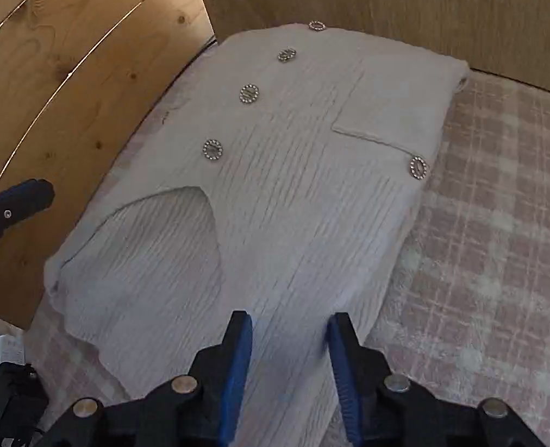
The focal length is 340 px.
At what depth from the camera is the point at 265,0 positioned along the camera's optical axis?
0.251m

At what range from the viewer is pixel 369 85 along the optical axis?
16.2 cm

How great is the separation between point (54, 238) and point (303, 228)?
9.67 inches

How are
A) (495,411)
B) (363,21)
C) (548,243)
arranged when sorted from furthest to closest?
(363,21) > (548,243) > (495,411)

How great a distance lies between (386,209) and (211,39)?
0.317 m

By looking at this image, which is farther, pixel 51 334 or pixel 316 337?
pixel 51 334

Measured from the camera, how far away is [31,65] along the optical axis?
0.203 m

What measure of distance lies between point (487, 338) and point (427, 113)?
120 mm

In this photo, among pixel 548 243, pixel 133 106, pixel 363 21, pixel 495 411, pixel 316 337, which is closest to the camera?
pixel 495 411

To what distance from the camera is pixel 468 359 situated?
13.8cm

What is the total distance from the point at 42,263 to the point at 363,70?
300 mm

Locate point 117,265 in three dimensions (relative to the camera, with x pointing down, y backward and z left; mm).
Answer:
(23, -171, 88)

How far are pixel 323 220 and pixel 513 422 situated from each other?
10.3 cm

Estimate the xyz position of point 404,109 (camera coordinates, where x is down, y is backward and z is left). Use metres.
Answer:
(-0.058, -0.153, -0.065)

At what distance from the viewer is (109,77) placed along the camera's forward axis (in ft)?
0.881

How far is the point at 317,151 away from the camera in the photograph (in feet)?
0.494

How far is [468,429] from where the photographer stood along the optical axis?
0.192 feet

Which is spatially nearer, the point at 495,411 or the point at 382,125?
the point at 495,411

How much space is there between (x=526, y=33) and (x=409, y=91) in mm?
122

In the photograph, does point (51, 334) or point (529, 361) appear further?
point (51, 334)

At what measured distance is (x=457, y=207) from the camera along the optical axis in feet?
0.579

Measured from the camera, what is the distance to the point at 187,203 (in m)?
0.171

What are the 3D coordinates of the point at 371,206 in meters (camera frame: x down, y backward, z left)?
(-0.007, -0.134, -0.040)
